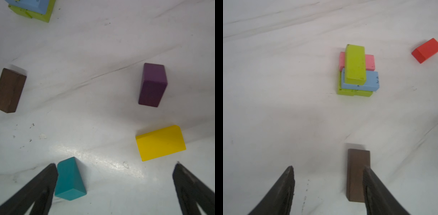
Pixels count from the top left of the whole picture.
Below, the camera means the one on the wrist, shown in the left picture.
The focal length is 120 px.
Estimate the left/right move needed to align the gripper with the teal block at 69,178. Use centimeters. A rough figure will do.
6 centimeters to the left
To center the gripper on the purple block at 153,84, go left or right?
right
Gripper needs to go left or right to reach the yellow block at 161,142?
right
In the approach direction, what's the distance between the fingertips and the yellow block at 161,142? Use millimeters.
approx. 59 millimeters
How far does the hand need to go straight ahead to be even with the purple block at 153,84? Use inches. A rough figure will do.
approx. 3 inches
